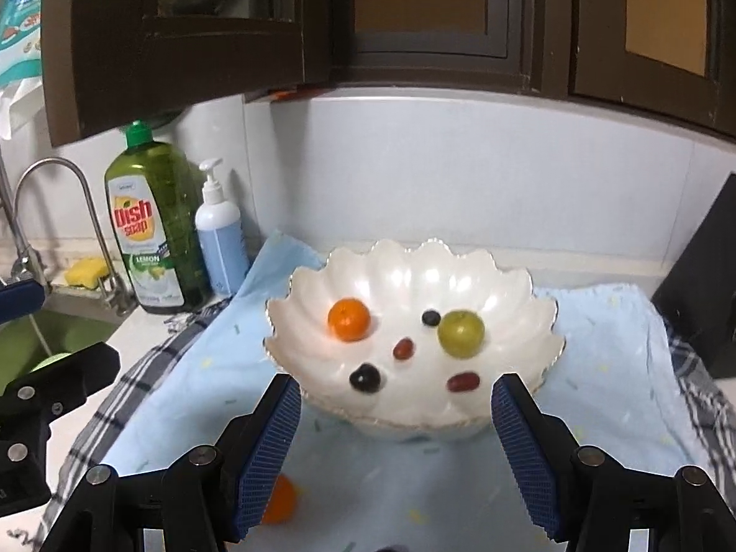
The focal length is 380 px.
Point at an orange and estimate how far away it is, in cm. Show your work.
Location: (347, 318)
Edges: (327, 320), (370, 320)
Size in the image = 370 - 327 = 43 px
Actual size: about 4.6 cm
Distance = focal length * actual size / size in the image = 380 * 4.6 / 43 = 40.7 cm
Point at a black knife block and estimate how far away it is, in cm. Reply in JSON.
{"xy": [702, 295], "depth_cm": 35.2}
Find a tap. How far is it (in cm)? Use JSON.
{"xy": [116, 295], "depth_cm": 46.1}
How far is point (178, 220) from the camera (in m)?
0.404
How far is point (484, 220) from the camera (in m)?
0.474
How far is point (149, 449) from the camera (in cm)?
27.0
